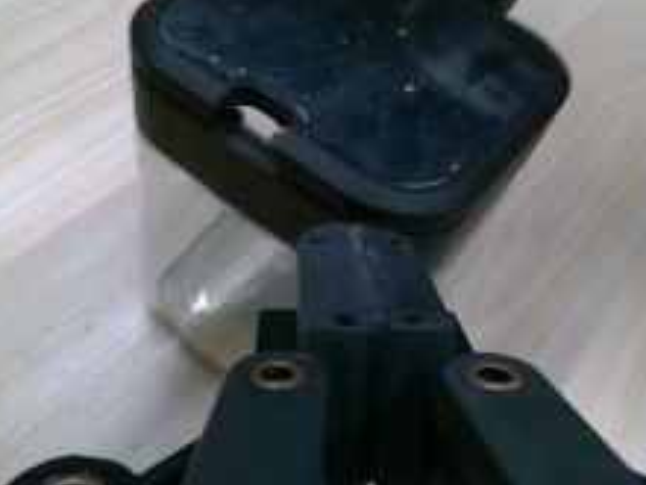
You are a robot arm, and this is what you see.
<question>Find out if the spot at pixel column 251, row 210 is farther than 2 inches from the camera
Yes or no?</question>
<answer>yes</answer>
<question>Camera-to-spot at pixel column 444, row 154 range, in inches? Digits only.</question>
<answer>4.4</answer>
<question>What margin of depth does the spot at pixel column 386, row 36 have over the spot at pixel column 327, row 213, in inches? Digits only.</question>
<answer>0.8</answer>
<question>Has the spot at pixel column 641, row 304 got more than 6 inches of space between it and the camera? Yes or no?</question>
<answer>yes</answer>
